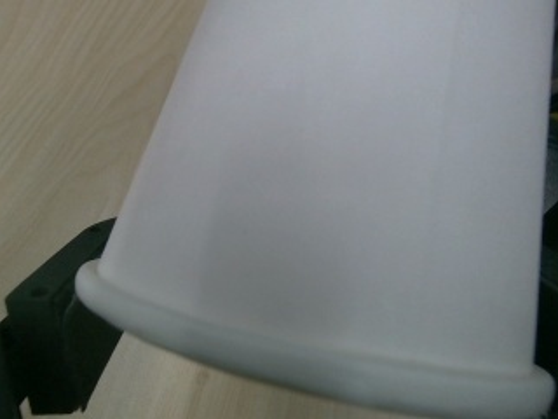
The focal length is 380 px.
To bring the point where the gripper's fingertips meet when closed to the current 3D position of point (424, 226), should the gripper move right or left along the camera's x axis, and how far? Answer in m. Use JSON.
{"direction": "right", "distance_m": 0.019}

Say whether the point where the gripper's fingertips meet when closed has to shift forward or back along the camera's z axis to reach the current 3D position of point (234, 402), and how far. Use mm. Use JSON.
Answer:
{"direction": "forward", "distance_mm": 63}

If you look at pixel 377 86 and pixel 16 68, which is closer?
pixel 377 86

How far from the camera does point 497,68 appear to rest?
2.74 inches

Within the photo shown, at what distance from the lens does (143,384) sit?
17.2 cm

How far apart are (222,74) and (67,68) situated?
239mm

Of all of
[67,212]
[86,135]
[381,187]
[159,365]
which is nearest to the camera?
[381,187]

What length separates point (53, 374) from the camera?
6.6cm

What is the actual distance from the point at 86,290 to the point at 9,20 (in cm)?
29.7

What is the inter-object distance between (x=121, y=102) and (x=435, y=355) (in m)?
0.249

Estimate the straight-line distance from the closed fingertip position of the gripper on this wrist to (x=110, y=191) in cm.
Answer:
14.4

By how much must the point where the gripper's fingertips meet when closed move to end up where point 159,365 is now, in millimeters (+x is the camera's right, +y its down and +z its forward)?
(-60, 67, 64)

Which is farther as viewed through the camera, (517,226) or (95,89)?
(95,89)

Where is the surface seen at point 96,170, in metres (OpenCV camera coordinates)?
(-0.109, -0.023, 0.219)

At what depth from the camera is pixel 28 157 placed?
0.701ft

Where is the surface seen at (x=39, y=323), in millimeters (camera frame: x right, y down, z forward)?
(-41, 20, 62)

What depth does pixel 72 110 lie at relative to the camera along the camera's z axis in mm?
236

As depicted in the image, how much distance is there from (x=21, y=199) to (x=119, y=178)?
0.174 feet

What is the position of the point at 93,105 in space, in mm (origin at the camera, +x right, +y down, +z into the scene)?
(-122, -68, 241)

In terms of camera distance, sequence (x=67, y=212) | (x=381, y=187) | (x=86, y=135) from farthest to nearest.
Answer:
(x=86, y=135)
(x=67, y=212)
(x=381, y=187)

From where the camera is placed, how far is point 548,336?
0.218 feet

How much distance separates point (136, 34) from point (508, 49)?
0.913 feet

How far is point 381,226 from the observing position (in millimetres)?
58

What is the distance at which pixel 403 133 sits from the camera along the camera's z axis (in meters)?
0.062

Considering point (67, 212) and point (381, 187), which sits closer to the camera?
point (381, 187)

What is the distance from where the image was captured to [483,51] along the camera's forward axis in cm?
7.0
